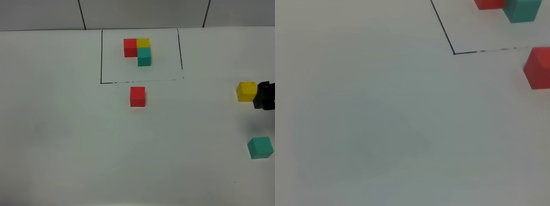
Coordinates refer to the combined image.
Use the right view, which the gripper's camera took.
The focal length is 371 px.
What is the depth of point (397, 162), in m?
0.42
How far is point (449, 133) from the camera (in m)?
0.45
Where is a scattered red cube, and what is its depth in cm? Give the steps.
Position in the image: (547, 67)
Opposite edges: (546, 47), (547, 88)
Span in the image = √((547 - 546)² + (88 - 47)²) = 41 px
Actual span ≈ 5.4 cm
Distance = focal length · actual span / span in the image = 371 · 5.4 / 41 = 48.9 cm
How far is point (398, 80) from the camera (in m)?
0.50
